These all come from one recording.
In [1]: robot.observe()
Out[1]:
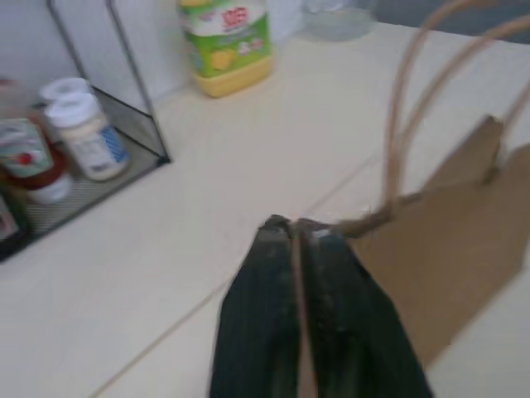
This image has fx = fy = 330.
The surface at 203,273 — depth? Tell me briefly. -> Its depth is about 309 mm.
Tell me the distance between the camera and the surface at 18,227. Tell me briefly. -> 344 mm.
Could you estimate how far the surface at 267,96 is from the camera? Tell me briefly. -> That's 550 mm.
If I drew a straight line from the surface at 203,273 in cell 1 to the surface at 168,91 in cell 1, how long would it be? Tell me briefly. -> Best guess: 415 mm.
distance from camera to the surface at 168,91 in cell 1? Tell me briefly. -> 601 mm from the camera.
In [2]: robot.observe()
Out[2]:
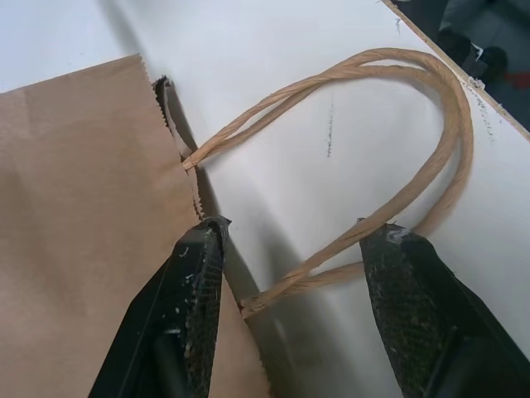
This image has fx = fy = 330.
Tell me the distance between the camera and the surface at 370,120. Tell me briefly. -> Roughly 112 mm from the viewpoint.
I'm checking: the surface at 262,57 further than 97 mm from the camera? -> Yes.
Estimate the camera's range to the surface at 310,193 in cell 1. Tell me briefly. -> Maybe 368 mm.
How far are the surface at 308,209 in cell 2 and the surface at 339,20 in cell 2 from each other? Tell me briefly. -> 72 mm or so.
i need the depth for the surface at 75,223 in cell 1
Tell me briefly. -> The surface at 75,223 in cell 1 sits about 380 mm away.
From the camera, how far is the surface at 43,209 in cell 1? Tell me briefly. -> It's about 401 mm away.
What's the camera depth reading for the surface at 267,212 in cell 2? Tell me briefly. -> It's 130 mm away.
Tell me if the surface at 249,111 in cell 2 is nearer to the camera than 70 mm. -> No.
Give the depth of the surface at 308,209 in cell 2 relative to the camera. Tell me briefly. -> I'd estimate 120 mm.
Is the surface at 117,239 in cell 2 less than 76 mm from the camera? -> No.
